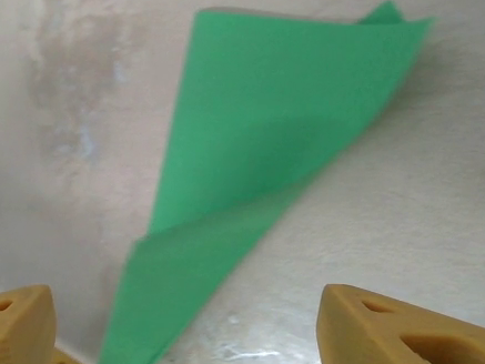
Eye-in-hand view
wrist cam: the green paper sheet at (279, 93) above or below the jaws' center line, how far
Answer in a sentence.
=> In tool coordinates, the vertical delta from the gripper's pointing axis to the green paper sheet at (279, 93) is 0.021 m up.
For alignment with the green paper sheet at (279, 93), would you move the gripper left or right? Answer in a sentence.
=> To bring the tool in line with the green paper sheet at (279, 93), nudge it right.
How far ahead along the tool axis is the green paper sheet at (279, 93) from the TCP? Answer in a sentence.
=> Along the tool axis, the green paper sheet at (279, 93) sits beyond the tool tip by 0.076 m.
